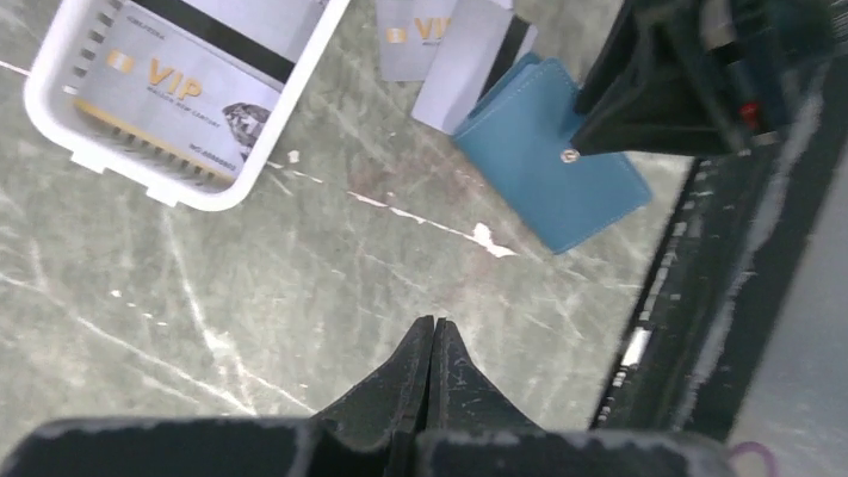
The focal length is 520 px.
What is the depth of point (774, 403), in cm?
42.0
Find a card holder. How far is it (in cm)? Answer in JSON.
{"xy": [570, 193], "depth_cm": 31.8}
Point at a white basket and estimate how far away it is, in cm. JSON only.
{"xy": [104, 147], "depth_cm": 24.9}
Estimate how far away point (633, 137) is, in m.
0.246
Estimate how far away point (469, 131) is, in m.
0.306
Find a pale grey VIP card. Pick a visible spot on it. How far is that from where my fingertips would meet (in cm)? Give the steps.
Where the fingertips would meet: pixel (437, 329), depth ~ 14.9 cm
Pale grey VIP card: pixel (487, 39), depth ~ 32.1 cm
Forward = object depth - fingertip depth = 32.1 - 14.9 = 17.2 cm
Right of the fingertips ~ 2.4 cm
Down from the fingertips ~ -16.1 cm
Distance = sqrt(forward**2 + right**2 + down**2) = sqrt(17.2**2 + 2.4**2 + (-16.1)**2) = 23.7 cm
